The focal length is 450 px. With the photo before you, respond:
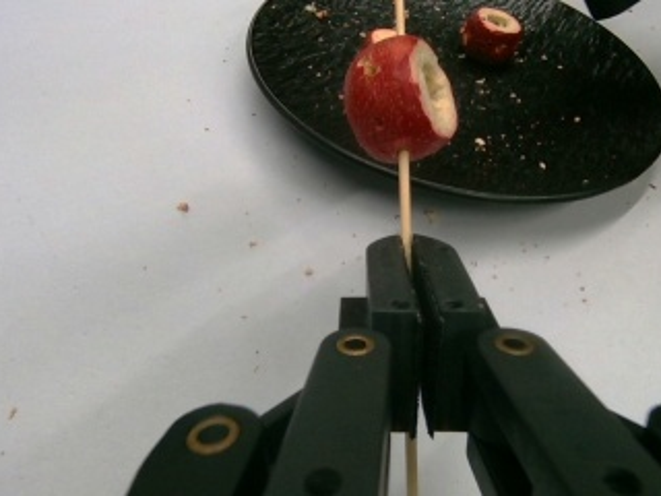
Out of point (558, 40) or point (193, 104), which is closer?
point (193, 104)

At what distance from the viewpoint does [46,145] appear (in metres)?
0.191

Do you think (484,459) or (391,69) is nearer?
(484,459)

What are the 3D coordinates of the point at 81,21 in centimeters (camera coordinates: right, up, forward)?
(-13.6, 12.5, 25.2)

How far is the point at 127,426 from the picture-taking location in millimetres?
126

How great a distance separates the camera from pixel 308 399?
0.060m

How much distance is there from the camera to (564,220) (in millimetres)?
186

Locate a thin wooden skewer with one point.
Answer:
(401, 195)

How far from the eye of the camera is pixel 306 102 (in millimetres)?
191

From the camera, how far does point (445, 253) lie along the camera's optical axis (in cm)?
9.6

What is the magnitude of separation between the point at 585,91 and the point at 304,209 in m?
0.166

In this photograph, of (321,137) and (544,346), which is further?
(321,137)

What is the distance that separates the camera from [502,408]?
59 millimetres

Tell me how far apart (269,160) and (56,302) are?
9.6 centimetres

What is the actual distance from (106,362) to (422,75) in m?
0.120

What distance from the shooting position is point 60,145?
0.192 m

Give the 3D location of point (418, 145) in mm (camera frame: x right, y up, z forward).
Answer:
(20, 23, 98)

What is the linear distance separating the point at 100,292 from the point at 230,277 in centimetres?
4.2
